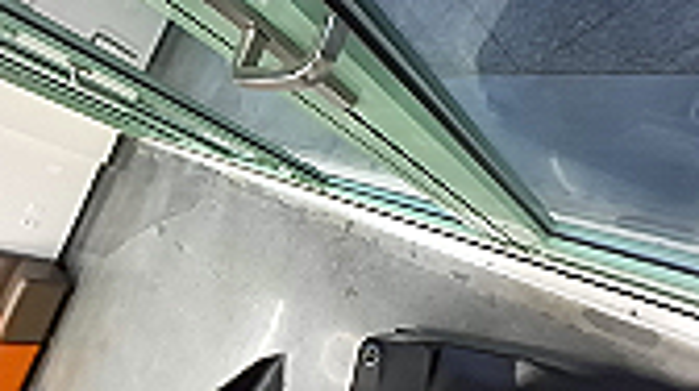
Out of the surface at (651, 293) and the surface at (289, 297), closest to the camera is the surface at (651, 293).
Depth-wise, the surface at (339, 351) exceeds the surface at (380, 85) by 1.017m.
Comparing the surface at (547, 318) with the surface at (297, 47), the object at greater depth is the surface at (547, 318).
The camera depth at the surface at (276, 76) is 0.285m.
